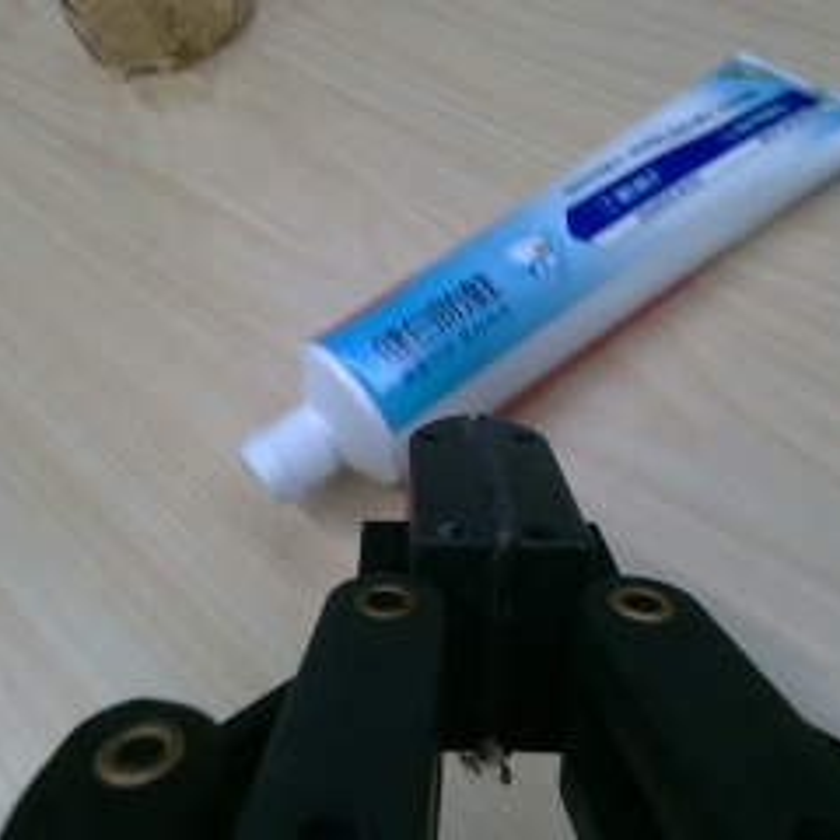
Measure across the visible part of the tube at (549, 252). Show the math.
Physical span ~ 3.5 cm
Edge pixels: (519, 208), (602, 329)
Span in pixels = sqrt((602 - 519)**2 + (329 - 208)**2) = 147 px
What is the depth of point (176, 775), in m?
0.054
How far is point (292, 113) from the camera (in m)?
0.266
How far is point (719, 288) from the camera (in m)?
0.203
